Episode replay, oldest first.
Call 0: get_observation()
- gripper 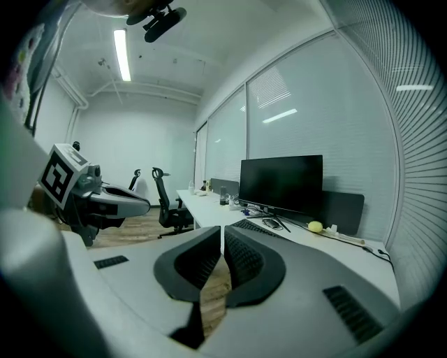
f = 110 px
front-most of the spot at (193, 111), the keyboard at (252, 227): the keyboard at (252, 227)
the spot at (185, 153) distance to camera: 3.07m
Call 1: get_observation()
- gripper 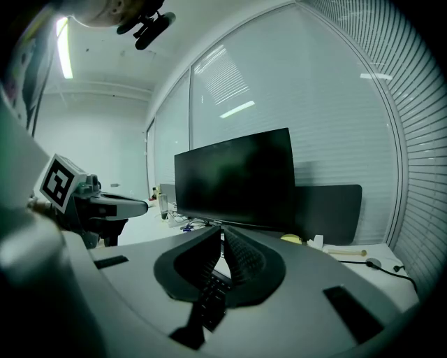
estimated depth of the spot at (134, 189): 2.19m
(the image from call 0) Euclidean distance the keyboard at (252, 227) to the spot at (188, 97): 3.87m
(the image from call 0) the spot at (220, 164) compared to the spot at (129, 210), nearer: the spot at (129, 210)
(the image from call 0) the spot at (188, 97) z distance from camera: 2.89m
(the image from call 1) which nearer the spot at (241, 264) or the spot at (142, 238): the spot at (241, 264)
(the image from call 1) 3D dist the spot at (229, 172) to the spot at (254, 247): 0.38m
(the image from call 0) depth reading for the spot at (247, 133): 1.22m
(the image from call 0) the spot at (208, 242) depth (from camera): 0.08m
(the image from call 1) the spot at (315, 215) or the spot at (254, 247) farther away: the spot at (315, 215)
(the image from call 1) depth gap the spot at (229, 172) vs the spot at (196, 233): 0.36m
